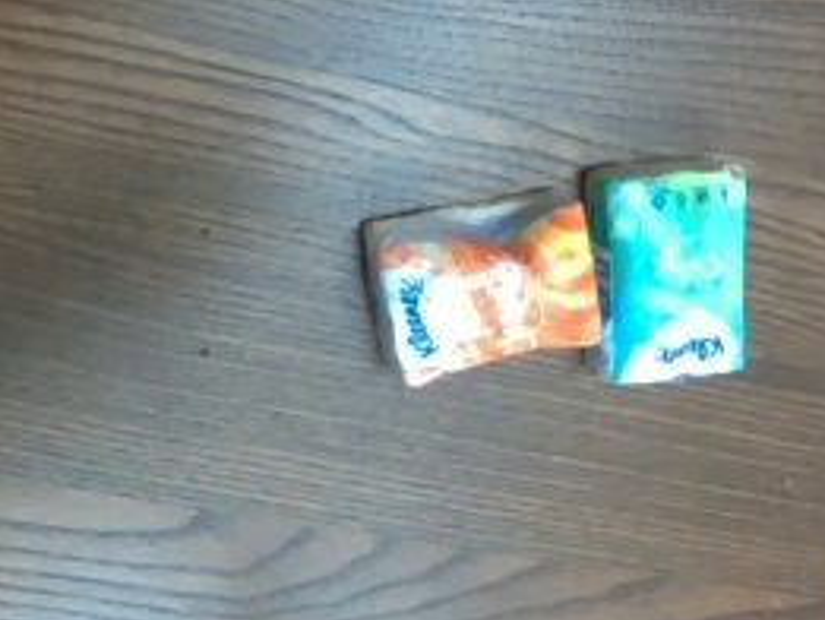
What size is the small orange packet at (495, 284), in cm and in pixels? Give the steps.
Physical span ≈ 7.5 cm
Endpoints: (375, 307), (593, 266)
Span in the image = √((593 - 375)² + (307 - 266)²) = 222 px
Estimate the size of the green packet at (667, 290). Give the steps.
Physical span ≈ 7.6 cm
Endpoints: (663, 163), (671, 381)
Span in the image = √((671 - 663)² + (381 - 163)²) = 218 px
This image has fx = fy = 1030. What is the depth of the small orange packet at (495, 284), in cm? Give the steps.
Distance = focal length · physical span / span in the image = 1030 · 7.5 / 222 = 34.8 cm
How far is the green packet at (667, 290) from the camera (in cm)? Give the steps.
Distance = focal length · physical span / span in the image = 1030 · 7.6 / 218 = 35.9 cm
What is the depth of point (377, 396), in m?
0.374
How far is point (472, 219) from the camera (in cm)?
36.7
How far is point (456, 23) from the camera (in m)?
0.361
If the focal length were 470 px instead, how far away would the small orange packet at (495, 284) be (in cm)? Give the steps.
Distance = focal length · physical span / span in the image = 470 · 7.5 / 222 = 15.9 cm
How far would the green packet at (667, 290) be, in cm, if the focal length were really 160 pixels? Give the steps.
Distance = focal length · physical span / span in the image = 160 · 7.6 / 218 = 5.6 cm
